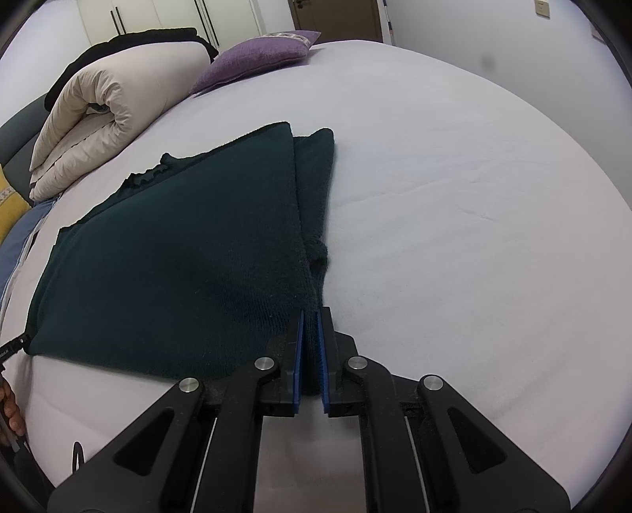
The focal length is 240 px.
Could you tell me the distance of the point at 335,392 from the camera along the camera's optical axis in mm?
68

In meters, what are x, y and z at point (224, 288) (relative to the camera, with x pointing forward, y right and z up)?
(0.140, -0.051, -0.022)

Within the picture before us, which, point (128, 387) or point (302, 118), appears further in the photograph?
point (302, 118)

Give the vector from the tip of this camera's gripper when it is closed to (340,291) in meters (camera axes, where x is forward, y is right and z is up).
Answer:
(0.002, 0.016, 0.015)

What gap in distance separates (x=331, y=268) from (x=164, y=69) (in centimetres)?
96.4

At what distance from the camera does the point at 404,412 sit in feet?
0.20

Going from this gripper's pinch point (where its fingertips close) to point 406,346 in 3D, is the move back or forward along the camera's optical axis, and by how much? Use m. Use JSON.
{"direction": "back", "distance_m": 0.024}

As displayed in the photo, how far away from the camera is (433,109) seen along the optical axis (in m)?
0.23

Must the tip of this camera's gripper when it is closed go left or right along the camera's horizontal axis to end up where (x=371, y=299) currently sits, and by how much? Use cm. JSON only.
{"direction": "right", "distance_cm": 3.1}

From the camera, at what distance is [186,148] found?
31.9cm

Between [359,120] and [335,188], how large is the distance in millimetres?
122

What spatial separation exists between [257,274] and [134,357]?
113 millimetres

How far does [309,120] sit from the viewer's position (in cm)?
26.9

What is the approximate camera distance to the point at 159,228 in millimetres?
189

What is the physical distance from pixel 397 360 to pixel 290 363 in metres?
0.05

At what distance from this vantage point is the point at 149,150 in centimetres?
38.6

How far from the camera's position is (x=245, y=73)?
2.011 feet

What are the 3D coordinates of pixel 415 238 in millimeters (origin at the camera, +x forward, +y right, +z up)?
(141, 66, 9)

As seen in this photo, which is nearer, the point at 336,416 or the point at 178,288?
the point at 336,416

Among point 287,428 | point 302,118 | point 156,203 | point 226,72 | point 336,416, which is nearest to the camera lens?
point 336,416

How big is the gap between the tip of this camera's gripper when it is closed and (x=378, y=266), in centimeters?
4.8

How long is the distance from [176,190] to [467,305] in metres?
0.26

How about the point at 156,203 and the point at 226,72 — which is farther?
the point at 226,72

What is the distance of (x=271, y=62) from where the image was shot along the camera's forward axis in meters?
0.57

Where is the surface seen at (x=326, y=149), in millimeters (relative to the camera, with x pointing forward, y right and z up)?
(207, 15, 93)

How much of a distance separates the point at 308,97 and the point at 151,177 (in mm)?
265

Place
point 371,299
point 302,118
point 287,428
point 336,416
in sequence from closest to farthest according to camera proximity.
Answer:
point 336,416, point 287,428, point 371,299, point 302,118
